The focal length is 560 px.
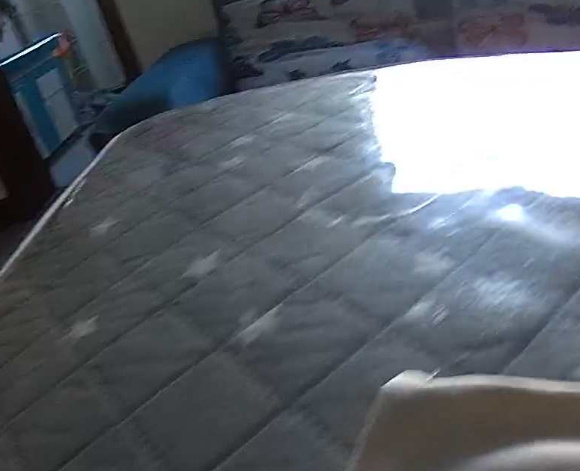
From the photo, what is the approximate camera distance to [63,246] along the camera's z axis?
0.400m

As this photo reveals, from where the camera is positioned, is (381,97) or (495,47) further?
(495,47)

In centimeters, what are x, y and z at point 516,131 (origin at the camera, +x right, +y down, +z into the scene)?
(16.0, -8.1, 37.5)

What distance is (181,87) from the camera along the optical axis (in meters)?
1.394

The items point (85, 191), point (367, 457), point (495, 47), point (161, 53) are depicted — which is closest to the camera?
point (367, 457)

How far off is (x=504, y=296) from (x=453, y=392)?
0.076 meters

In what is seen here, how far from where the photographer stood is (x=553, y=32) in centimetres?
154.3

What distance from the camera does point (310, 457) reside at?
0.610ft

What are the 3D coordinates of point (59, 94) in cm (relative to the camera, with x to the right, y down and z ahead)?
(-141.8, -94.3, 322.2)

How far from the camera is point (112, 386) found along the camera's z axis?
0.811ft

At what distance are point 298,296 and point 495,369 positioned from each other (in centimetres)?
10.4

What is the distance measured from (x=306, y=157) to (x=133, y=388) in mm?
227

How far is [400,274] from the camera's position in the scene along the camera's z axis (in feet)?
0.867

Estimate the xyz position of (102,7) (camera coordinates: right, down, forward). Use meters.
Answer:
(-0.708, -0.915, 1.952)

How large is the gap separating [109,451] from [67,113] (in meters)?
3.446

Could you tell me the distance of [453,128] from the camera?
0.398 meters

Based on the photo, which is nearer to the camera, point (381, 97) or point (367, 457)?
point (367, 457)

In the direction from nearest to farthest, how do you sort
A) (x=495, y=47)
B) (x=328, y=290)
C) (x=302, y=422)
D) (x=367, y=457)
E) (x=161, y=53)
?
(x=367, y=457) < (x=302, y=422) < (x=328, y=290) < (x=495, y=47) < (x=161, y=53)

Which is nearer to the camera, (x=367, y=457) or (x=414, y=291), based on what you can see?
(x=367, y=457)

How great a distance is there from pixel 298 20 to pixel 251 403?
1653 mm

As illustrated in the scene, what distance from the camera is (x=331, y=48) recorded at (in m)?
1.639

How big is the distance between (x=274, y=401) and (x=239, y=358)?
35 millimetres

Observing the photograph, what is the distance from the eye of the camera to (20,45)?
3507 millimetres
